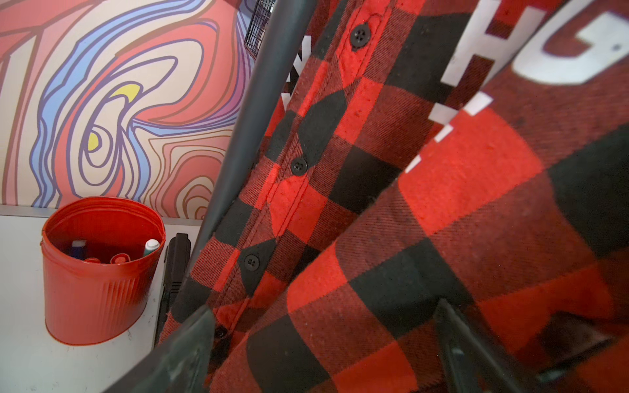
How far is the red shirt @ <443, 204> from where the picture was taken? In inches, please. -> 3.4
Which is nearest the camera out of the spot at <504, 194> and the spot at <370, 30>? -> spot at <504, 194>
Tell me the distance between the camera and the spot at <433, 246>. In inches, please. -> 3.4
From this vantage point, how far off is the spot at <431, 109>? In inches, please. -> 4.9
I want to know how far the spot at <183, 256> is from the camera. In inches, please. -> 15.8
